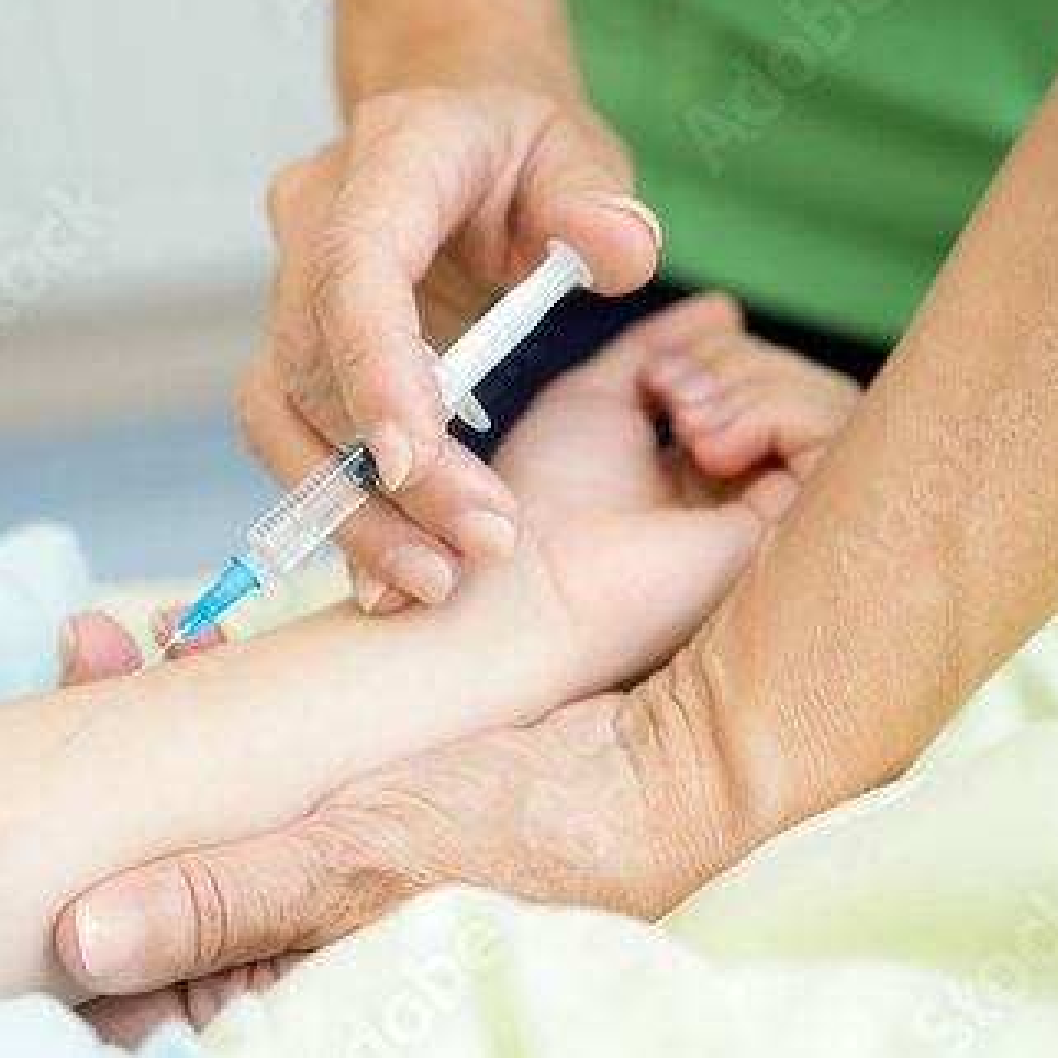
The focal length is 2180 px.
How far back from the lens is point column 51, row 588?
46.2 cm
Can you tell how far the syringe at column 354, row 456 is from the camera?
38.3 cm
Looking at this photo, is point column 960, row 146 or point column 585, row 271 farther from where the picture was taken?
point column 960, row 146
Let me know the depth of point column 54, row 763.
37.4 cm
Please estimate how far the syringe at column 354, row 456 lies from point column 54, row 763.
7.4 cm
what's the real distance point column 51, row 588 to point column 585, row 271
14.3 cm
